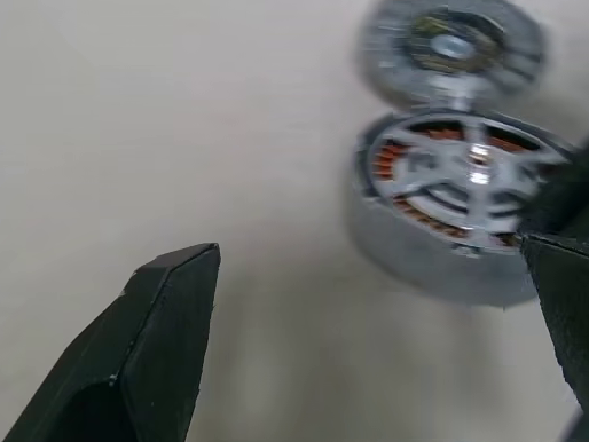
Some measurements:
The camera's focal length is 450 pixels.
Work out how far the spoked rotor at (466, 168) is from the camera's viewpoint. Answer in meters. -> Its depth is about 0.170 meters.
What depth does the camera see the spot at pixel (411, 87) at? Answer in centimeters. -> The depth is 21.1 centimeters.
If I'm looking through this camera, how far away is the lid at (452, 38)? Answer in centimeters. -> It's about 22.4 centimeters away.
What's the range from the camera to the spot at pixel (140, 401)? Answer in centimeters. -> Somewhere near 6.4 centimeters.
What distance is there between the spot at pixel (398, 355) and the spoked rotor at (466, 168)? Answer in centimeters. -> 7.5 centimeters
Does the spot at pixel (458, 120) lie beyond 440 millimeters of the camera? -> No.
